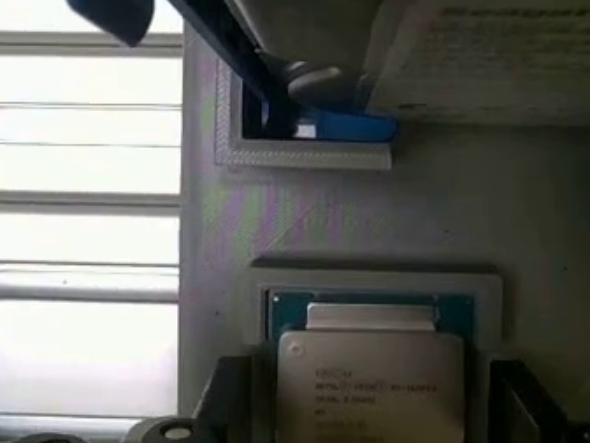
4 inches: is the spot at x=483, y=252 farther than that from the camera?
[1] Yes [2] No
[1]
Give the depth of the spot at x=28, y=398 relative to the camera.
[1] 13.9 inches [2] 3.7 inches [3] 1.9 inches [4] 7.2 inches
[4]
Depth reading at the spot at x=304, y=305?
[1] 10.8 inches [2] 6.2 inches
[2]
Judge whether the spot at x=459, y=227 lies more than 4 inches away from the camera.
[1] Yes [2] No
[1]
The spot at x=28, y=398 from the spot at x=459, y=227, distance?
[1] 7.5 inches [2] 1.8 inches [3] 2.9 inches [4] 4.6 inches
[4]
